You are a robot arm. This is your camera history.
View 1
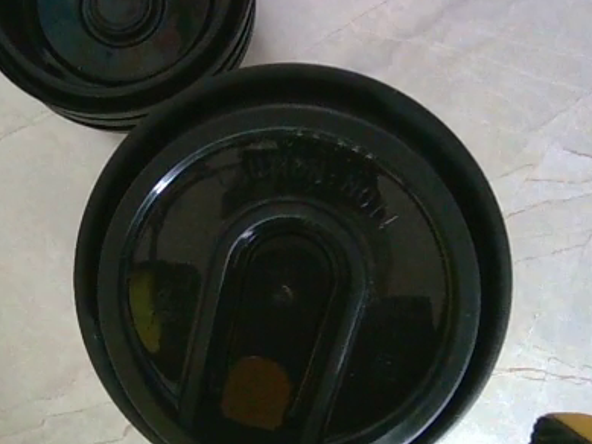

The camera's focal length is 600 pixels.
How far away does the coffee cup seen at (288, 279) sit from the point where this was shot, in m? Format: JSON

{"answer_m": 0.114}

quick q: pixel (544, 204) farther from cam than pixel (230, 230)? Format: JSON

{"answer": true}

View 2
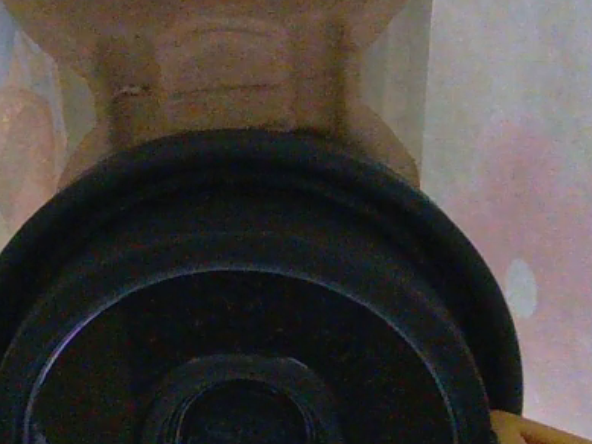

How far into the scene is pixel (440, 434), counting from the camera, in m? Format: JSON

{"answer_m": 0.080}

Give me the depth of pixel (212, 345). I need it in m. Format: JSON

{"answer_m": 0.074}

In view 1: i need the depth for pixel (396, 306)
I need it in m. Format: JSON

{"answer_m": 0.112}

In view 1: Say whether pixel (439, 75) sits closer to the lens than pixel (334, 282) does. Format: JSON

{"answer": false}

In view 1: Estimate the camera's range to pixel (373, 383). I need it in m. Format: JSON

{"answer_m": 0.113}

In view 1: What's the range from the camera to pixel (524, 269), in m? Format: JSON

{"answer_m": 0.233}

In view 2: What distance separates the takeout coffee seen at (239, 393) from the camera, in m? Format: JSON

{"answer_m": 0.077}

